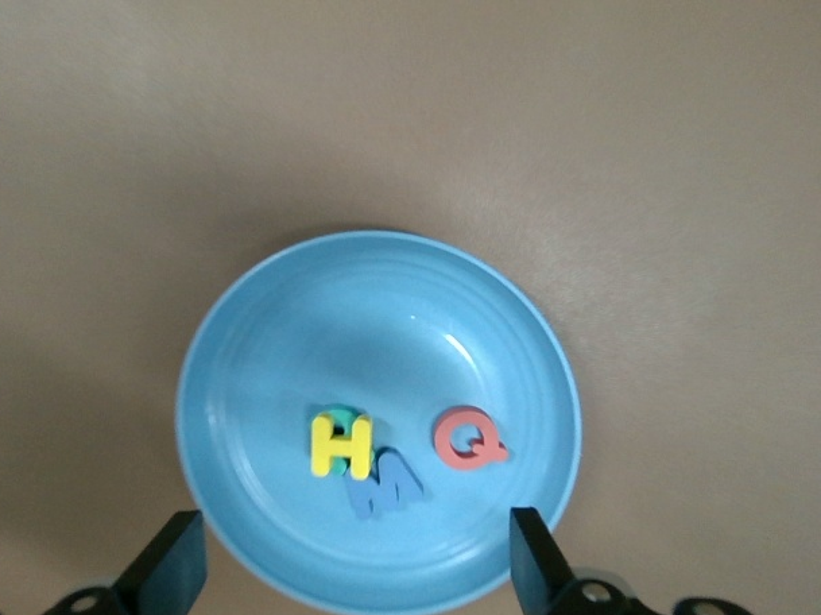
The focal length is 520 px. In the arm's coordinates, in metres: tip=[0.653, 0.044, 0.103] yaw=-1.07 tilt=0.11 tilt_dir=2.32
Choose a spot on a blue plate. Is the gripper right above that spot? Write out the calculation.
Blue plate: pixel (387, 324)
Where the gripper would land: (392, 410)
Error right in the image: about -0.002 m
Error up in the image: about 0.046 m
Image right, in the arm's axes = (cos(yaw), sin(yaw)) = (cos(-1.07), sin(-1.07)) = (0.480, -0.877)
Image up, in the arm's axes = (-sin(yaw), cos(yaw)) = (0.877, 0.480)
Move = error right * image right + error up * image up = -0.002 * (0.480, -0.877) + 0.046 * (0.877, 0.480) = (0.039, 0.024) m
New position = tip + move = (0.653, 0.044) + (0.039, 0.024) = (0.692, 0.068) m
Length of the move = sqrt(0.039^2 + 0.024^2) = 0.046 m
Lined up (within 0.02 m)? 0.046 >= 0.02, so no
